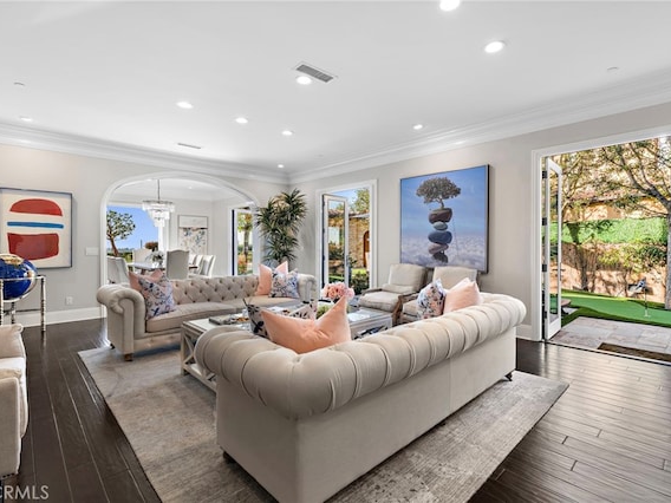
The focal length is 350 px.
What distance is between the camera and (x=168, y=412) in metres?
2.66

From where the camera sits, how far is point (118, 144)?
5.86 meters

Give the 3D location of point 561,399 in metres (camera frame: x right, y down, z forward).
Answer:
(1.82, 1.19, 2.73)

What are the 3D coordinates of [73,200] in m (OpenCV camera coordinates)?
(-4.10, -0.81, 5.73)

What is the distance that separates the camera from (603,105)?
3746 millimetres

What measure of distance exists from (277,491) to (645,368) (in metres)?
3.79

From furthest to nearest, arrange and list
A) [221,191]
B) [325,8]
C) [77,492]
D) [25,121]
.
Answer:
[221,191]
[25,121]
[325,8]
[77,492]

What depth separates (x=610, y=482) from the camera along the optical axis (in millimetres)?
1772

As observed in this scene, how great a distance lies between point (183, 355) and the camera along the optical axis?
11.2 feet

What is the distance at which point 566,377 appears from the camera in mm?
3180

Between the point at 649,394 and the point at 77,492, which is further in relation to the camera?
the point at 649,394

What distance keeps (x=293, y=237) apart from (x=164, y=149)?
119 inches

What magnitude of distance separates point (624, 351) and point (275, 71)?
16.3 feet

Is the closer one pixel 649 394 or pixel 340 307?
pixel 340 307

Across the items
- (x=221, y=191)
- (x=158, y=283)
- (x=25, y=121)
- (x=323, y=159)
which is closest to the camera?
(x=158, y=283)

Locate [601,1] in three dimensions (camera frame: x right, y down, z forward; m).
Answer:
(1.80, -1.69, 2.29)

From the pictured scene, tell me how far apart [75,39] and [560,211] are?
5.70m

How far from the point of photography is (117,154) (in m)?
6.05

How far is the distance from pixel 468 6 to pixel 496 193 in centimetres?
279

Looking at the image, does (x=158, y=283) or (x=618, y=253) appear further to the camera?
(x=618, y=253)

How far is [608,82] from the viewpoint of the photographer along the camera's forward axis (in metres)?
3.42

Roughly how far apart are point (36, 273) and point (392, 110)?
5.27m

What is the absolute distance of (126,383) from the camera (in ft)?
10.6
